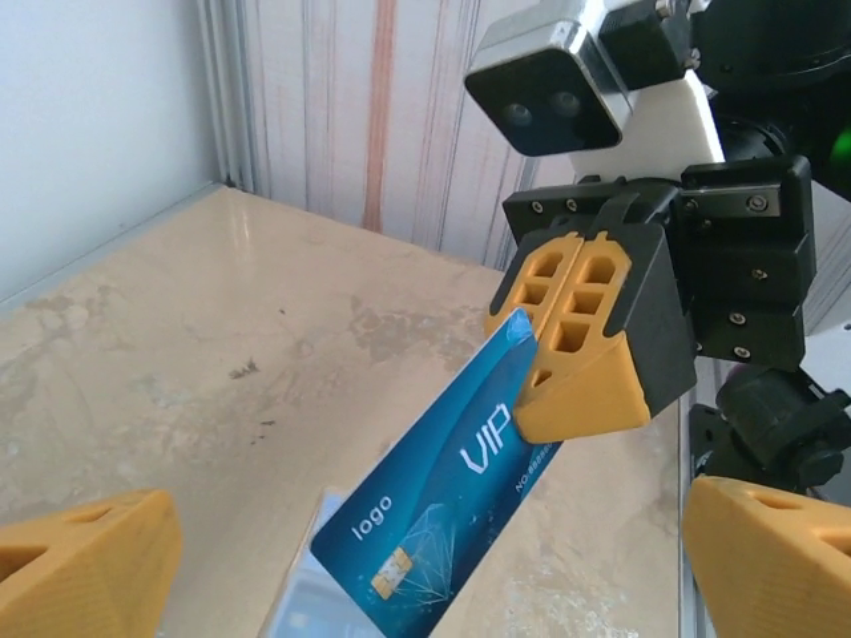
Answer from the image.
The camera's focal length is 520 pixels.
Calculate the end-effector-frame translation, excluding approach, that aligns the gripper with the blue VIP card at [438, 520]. Right 0.004 m, down 0.036 m
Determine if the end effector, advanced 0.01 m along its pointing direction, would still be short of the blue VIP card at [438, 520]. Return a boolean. True
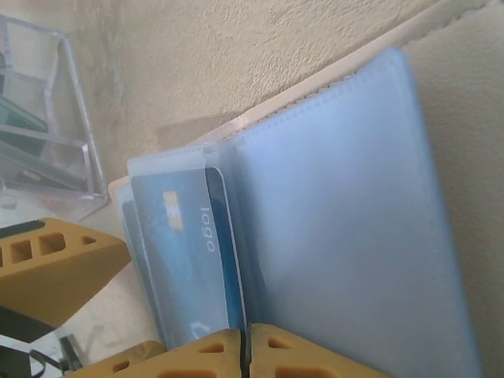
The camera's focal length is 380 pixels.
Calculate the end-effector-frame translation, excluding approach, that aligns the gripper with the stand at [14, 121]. Left 0.118 m, up 0.025 m
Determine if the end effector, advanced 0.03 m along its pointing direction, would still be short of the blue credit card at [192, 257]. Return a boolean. False
